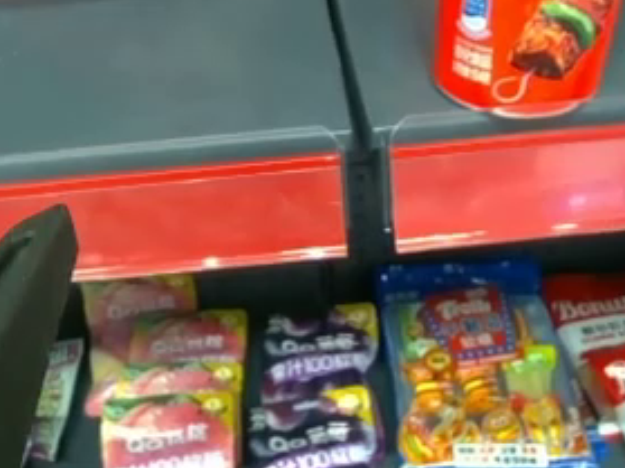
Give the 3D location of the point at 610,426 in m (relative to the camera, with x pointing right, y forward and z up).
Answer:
(0.245, 0.601, -0.159)

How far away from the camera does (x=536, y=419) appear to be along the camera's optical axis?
23.26 inches

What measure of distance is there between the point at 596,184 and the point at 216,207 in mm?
141

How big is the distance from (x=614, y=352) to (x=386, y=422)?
0.205m

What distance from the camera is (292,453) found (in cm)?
59.4

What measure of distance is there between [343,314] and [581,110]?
16.84 inches

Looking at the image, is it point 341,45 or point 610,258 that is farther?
point 610,258

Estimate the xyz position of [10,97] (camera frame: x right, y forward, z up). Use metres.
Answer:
(-0.125, 0.305, 0.056)

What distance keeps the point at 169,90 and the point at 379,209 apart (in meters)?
0.099

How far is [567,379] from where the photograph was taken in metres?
0.618

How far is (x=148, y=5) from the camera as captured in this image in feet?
1.182

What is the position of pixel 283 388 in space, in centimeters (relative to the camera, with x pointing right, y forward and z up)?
(-2.6, 63.7, -13.5)

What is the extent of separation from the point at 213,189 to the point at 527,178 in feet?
0.376

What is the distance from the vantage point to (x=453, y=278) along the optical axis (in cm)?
68.8

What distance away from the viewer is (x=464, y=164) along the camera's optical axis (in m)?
0.269

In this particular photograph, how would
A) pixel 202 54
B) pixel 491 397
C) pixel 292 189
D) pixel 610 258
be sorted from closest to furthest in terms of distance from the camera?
pixel 292 189, pixel 202 54, pixel 491 397, pixel 610 258

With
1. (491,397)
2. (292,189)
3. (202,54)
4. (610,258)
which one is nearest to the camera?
(292,189)

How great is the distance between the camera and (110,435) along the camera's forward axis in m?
0.592

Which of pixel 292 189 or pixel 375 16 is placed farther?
pixel 375 16

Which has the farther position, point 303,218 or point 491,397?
point 491,397

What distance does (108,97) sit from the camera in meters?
0.299

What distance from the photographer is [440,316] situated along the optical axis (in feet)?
2.157

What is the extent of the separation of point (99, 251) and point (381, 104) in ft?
0.394
